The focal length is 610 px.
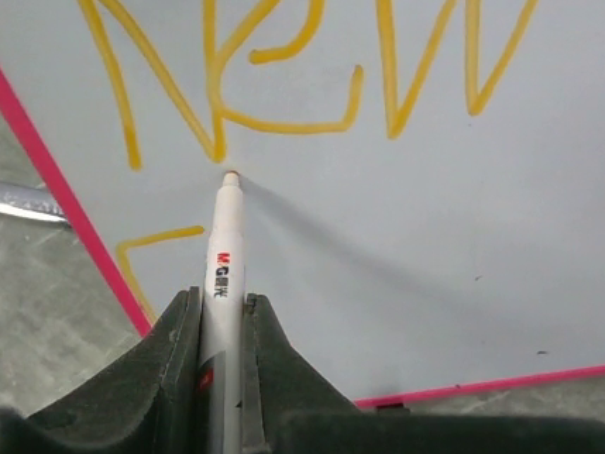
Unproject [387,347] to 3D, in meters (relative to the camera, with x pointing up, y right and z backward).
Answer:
(-0.051, 0.035, -0.264)

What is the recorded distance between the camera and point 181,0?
0.467 ft

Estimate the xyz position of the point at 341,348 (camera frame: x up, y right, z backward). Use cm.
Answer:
(-5.2, 1.6, -26.2)

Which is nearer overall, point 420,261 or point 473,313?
point 420,261

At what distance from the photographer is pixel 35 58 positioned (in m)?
0.149

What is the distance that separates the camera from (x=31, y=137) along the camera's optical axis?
16.6cm

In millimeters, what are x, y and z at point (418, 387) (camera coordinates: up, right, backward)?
(-75, 53, -290)

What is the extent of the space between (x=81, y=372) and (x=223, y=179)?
19.2 centimetres

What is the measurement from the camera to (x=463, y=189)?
0.647 ft

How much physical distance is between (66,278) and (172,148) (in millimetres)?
191

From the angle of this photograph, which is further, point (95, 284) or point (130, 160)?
point (95, 284)

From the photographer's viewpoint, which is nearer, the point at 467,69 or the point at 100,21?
the point at 100,21

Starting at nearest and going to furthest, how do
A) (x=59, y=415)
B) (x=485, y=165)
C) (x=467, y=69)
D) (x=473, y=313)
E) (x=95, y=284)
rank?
(x=59, y=415) → (x=467, y=69) → (x=485, y=165) → (x=473, y=313) → (x=95, y=284)

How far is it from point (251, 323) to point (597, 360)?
22.4cm

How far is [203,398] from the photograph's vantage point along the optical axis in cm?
8.0

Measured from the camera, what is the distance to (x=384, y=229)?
8.16 inches

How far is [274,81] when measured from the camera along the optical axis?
0.161 metres

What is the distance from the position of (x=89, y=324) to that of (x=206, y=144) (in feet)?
0.633

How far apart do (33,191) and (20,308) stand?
0.219 feet

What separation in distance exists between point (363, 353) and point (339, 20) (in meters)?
0.157

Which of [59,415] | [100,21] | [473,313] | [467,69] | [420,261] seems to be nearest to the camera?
[59,415]

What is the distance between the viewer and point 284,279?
0.224 meters

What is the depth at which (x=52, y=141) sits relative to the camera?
0.168 metres
